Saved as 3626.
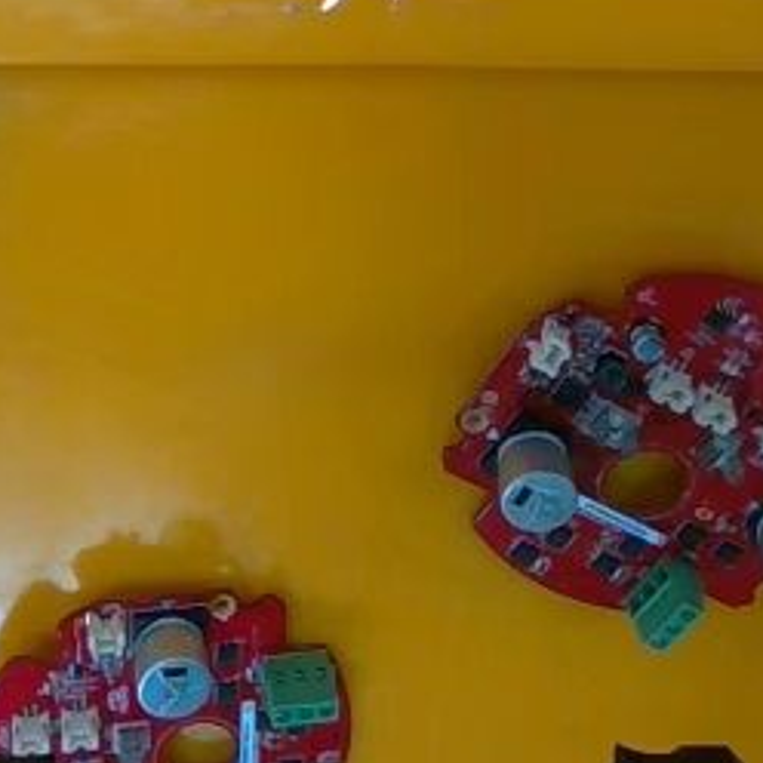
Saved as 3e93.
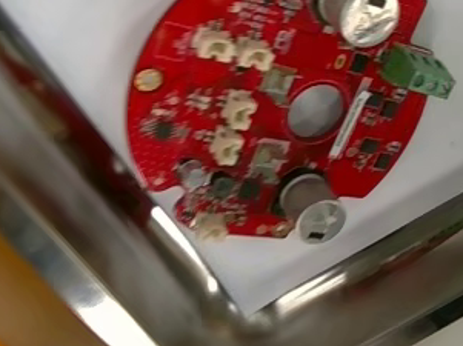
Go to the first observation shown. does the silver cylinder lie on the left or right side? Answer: left
